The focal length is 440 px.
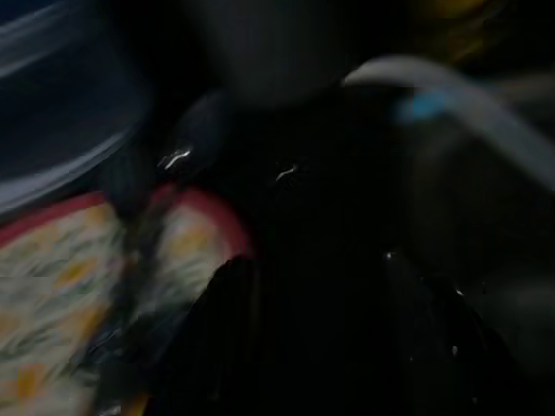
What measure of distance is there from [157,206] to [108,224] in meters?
0.034

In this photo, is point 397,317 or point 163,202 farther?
point 163,202

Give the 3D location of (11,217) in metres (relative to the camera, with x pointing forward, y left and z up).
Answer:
(0.321, 0.196, -0.007)

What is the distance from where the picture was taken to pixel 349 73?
32.1 cm

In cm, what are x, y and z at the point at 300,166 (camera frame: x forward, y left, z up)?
(27.5, -1.4, 2.6)

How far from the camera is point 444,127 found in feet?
1.004

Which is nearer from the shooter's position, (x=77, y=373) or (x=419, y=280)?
(x=419, y=280)

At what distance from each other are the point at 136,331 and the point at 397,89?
0.799ft

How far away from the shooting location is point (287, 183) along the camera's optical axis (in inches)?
10.40

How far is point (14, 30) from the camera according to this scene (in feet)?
0.932

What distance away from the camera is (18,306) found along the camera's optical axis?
23.4 centimetres

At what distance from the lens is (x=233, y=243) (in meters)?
0.221

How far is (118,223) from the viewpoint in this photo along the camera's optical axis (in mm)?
260

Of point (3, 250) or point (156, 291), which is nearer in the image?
point (156, 291)

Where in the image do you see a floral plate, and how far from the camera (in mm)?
[17,316], 228 mm

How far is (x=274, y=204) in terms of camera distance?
0.825 feet

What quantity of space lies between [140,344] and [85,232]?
0.375 feet

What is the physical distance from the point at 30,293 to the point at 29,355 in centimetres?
4.3
